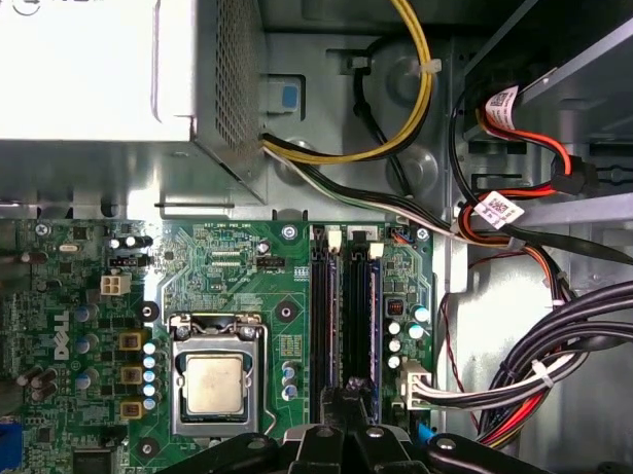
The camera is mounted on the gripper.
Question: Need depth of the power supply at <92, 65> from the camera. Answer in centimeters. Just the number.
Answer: 8.0

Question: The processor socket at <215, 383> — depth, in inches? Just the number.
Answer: 8.5

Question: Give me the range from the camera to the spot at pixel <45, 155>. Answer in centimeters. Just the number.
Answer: 9.7

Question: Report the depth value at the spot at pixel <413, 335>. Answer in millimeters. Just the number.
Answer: 217

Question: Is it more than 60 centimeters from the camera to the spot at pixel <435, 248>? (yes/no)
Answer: no

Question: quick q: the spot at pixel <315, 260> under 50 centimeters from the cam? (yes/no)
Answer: yes

